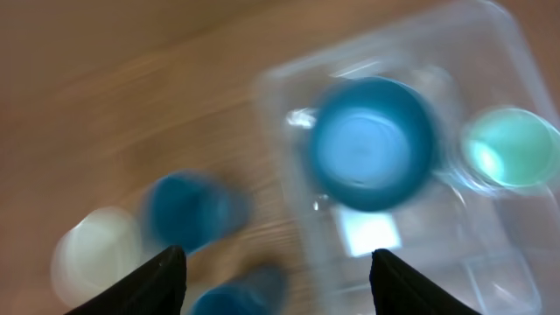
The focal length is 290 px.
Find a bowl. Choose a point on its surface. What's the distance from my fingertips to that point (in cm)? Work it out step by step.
Where the fingertips would meet: at (278, 259), depth ≈ 9.5 cm
Bowl: at (372, 143), depth ≈ 39.8 cm
Forward = object depth - fingertip depth = 39.8 - 9.5 = 30.3 cm
Right of the fingertips ≈ 12.8 cm
Down from the fingertips ≈ -5.4 cm
Straight-line distance = sqrt(forward^2 + right^2 + down^2) = sqrt(30.3^2 + 12.8^2 + (-5.4)^2) = 33.3 cm
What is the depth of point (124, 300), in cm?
6.0
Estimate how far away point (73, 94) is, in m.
0.56
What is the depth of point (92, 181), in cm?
51.9
